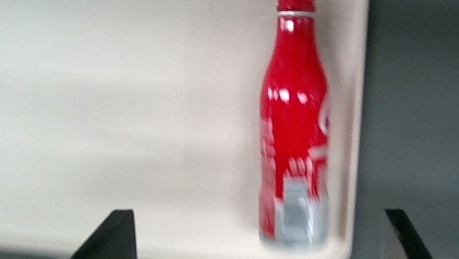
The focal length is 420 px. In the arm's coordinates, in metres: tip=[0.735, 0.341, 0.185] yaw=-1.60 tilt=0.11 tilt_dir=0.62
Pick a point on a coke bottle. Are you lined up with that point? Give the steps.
Coke bottle: at (296, 128)
Going straight down, the gripper lands at: (283, 136)
Error right in the image ≈ 0.009 m
Error up in the image ≈ 0.006 m
Image right, in the arm's axes = (cos(yaw), sin(yaw)) = (cos(-1.60), sin(-1.60)) = (-0.029, -1.000)
Image up, in the arm's axes = (-sin(yaw), cos(yaw)) = (1.000, -0.029)
Move = error right * image right + error up * image up = 0.009 * (-0.029, -1.000) + 0.006 * (1.000, -0.029) = (0.006, -0.009) m
Target = tip + move = (0.735, 0.341) + (0.006, -0.009) = (0.741, 0.332) m
Length of the move = sqrt(0.006^2 + (-0.009)^2) = 0.011 m
Lined up (within 0.02 m)? 0.011 < 0.02, so yes
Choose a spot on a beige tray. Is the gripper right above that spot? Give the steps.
Beige tray: at (91, 83)
Going straight down, the gripper lands at: (283, 136)
Error right in the image ≈ -0.168 m
Error up in the image ≈ 0.040 m
Image right, in the arm's axes = (cos(yaw), sin(yaw)) = (cos(-1.60), sin(-1.60)) = (-0.029, -1.000)
Image up, in the arm's axes = (-sin(yaw), cos(yaw)) = (1.000, -0.029)
Move = error right * image right + error up * image up = -0.168 * (-0.029, -1.000) + 0.040 * (1.000, -0.029) = (0.045, 0.167) m
Target = tip + move = (0.735, 0.341) + (0.045, 0.167) = (0.780, 0.508) m
Length of the move = sqrt(0.045^2 + 0.167^2) = 0.173 m
Lined up (within 0.02 m)? 0.173 >= 0.02, so no
